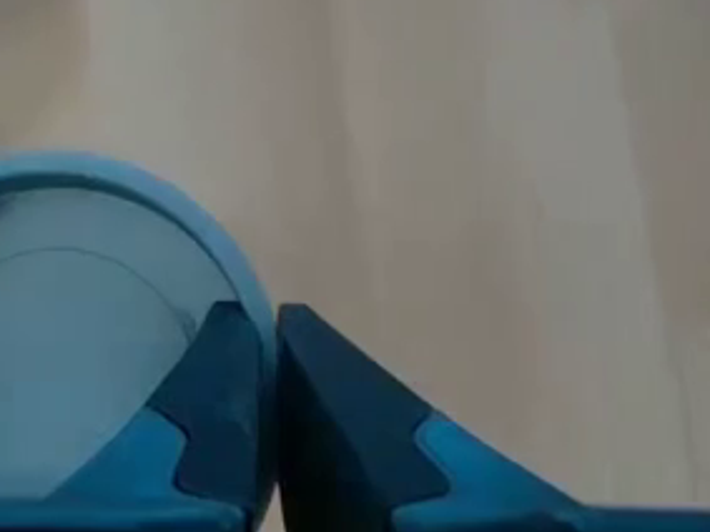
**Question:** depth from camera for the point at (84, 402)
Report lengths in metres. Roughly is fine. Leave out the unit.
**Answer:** 0.11

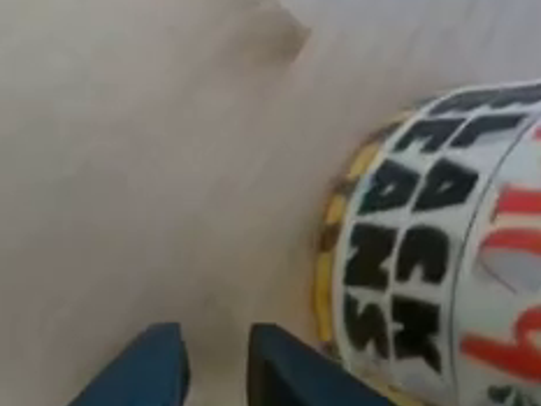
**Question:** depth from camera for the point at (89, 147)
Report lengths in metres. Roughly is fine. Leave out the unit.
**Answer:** 0.09

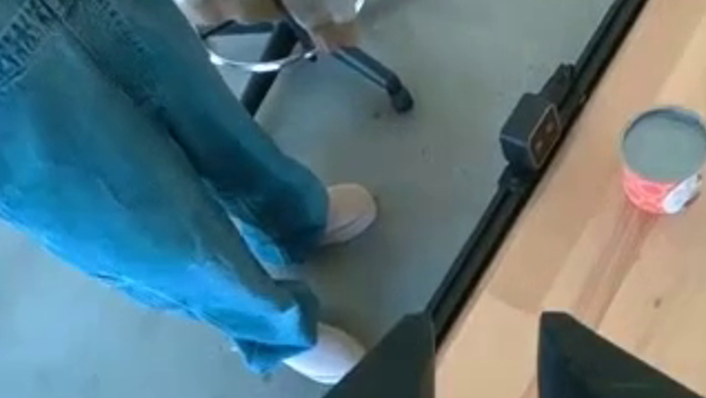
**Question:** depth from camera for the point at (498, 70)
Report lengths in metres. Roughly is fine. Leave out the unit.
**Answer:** 1.60

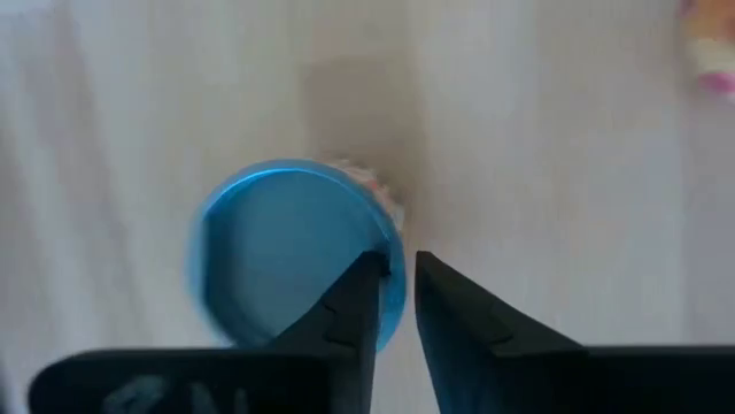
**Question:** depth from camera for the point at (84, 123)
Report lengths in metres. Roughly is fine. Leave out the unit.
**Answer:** 0.17

